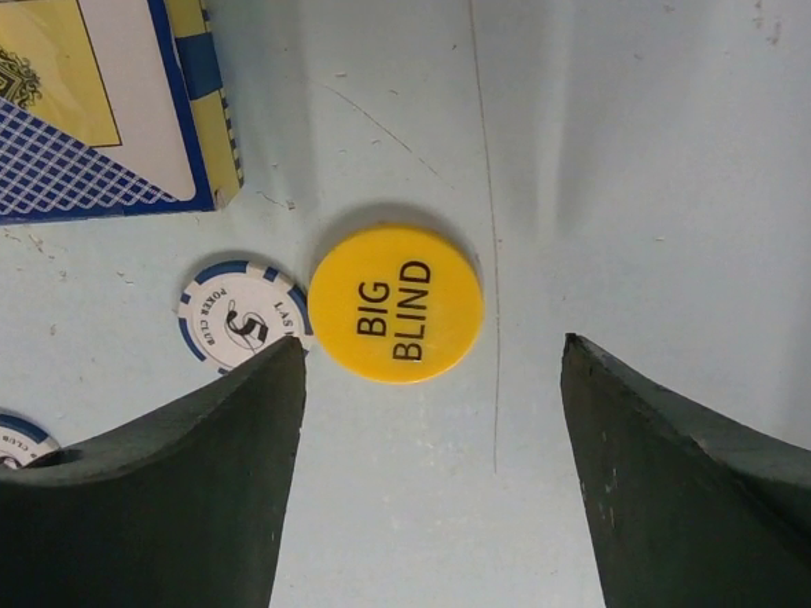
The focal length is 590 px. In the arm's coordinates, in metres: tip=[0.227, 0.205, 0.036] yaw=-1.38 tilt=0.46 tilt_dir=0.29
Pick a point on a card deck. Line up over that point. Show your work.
Card deck: pixel (13, 85)
Where the gripper would land: (437, 307)
Offset right in the picture ≈ -0.092 m
Offset up in the picture ≈ 0.064 m
Picture right, in the arm's axes = (cos(yaw), sin(yaw)) = (cos(-1.38), sin(-1.38)) = (0.190, -0.982)
Picture up, in the arm's axes = (-sin(yaw), cos(yaw)) = (0.982, 0.190)
Move = offset right * picture right + offset up * picture up = -0.092 * (0.190, -0.982) + 0.064 * (0.982, 0.190) = (0.045, 0.103) m
Goal = tip + move = (0.227, 0.205) + (0.045, 0.103) = (0.272, 0.308) m
Length of the move = sqrt(0.045^2 + 0.103^2) = 0.112 m
Lined up already (within 0.02 m)? 0.112 >= 0.02, so no
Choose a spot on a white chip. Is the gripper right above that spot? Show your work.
White chip: pixel (242, 314)
Where the gripper would land: (437, 307)
Offset right in the picture ≈ -0.058 m
Offset up in the picture ≈ -0.004 m
Picture right, in the arm's axes = (cos(yaw), sin(yaw)) = (cos(-1.38), sin(-1.38)) = (0.190, -0.982)
Picture up, in the arm's axes = (-sin(yaw), cos(yaw)) = (0.982, 0.190)
Move = offset right * picture right + offset up * picture up = -0.058 * (0.190, -0.982) + (-0.004) * (0.982, 0.190) = (-0.015, 0.056) m
Goal = tip + move = (0.227, 0.205) + (-0.015, 0.056) = (0.212, 0.261) m
Length of the move = sqrt((-0.015)^2 + 0.056^2) = 0.058 m
Lined up (within 0.02 m)? 0.058 >= 0.02, so no
